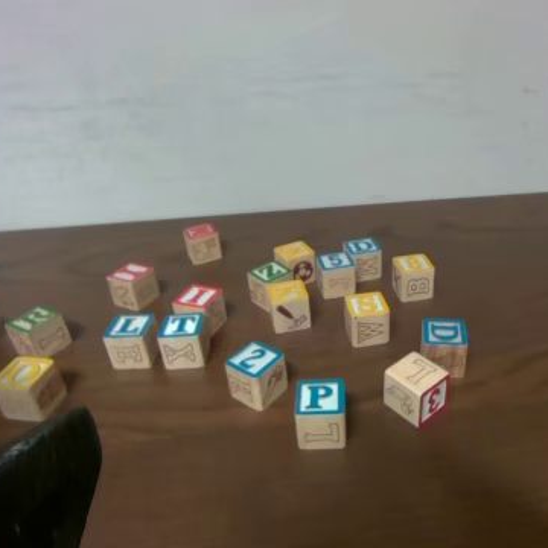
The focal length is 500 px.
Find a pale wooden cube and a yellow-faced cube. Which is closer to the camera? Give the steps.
Pale wooden cube: at (29, 390), depth ≈ 31.3 cm
Yellow-faced cube: at (367, 306), depth ≈ 38.1 cm
Compare the depths: 31.3 < 38.1
Answer: pale wooden cube
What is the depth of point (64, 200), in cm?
58.5
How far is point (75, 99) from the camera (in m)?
0.534
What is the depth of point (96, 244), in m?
0.556
